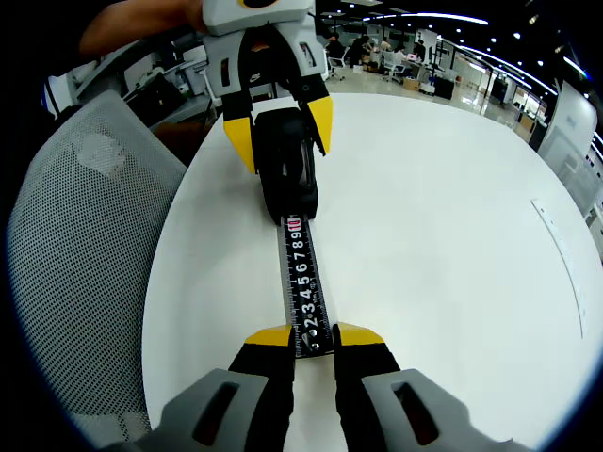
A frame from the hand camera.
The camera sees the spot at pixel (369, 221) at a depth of 18cm.
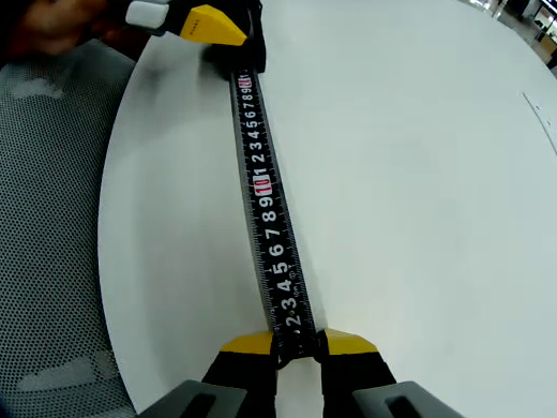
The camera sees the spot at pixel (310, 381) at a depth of 11cm.
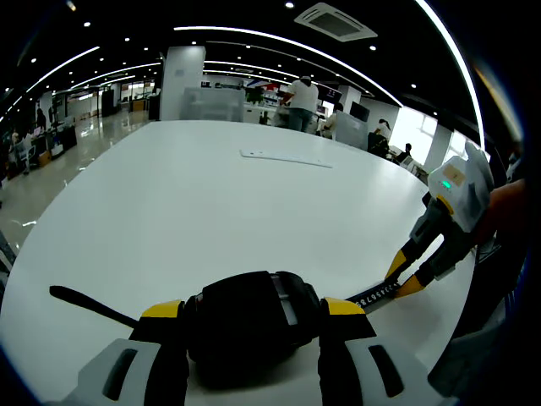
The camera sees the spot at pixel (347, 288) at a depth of 18cm.
